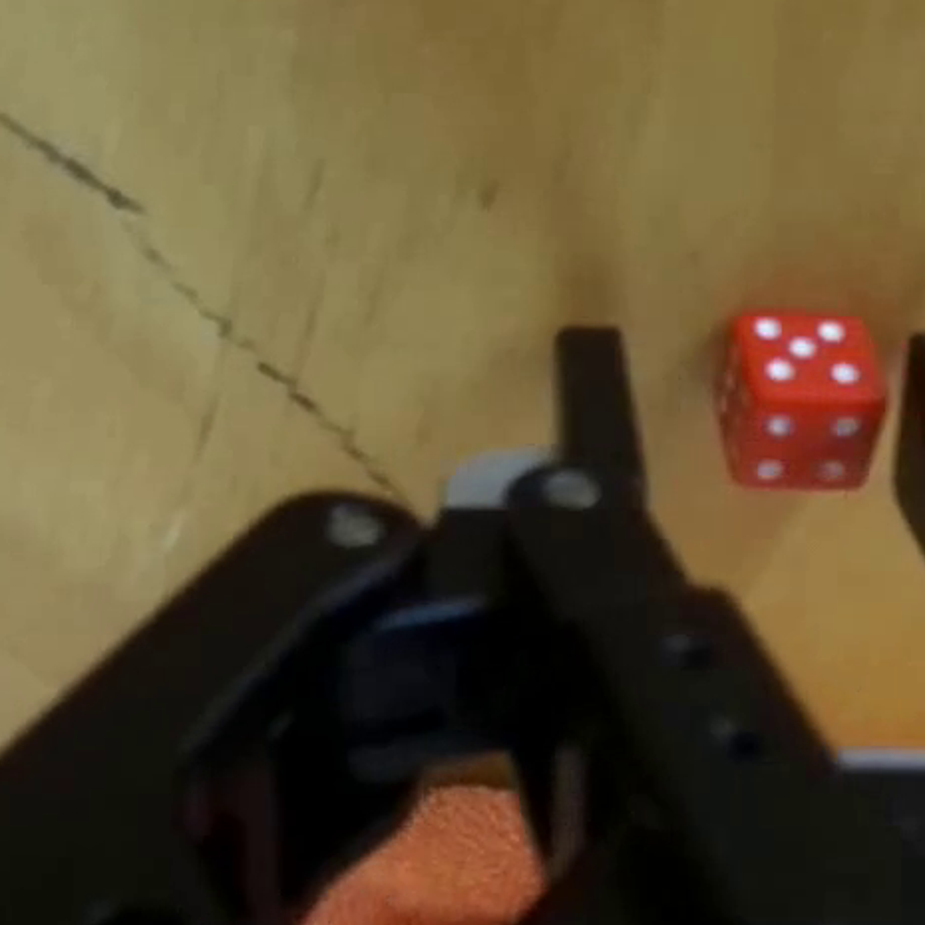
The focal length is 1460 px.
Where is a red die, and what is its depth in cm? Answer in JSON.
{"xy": [804, 400], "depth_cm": 16.3}
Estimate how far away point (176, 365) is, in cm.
17.6
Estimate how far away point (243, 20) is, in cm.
14.9
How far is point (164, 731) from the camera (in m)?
0.09
